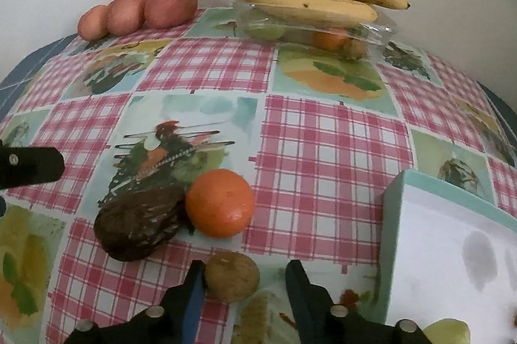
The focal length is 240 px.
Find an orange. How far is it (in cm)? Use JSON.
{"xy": [220, 199], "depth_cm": 11.4}
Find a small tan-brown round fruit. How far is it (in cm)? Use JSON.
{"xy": [233, 276], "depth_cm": 10.9}
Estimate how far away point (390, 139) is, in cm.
15.7
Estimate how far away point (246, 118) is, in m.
0.17
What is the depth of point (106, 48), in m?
0.25
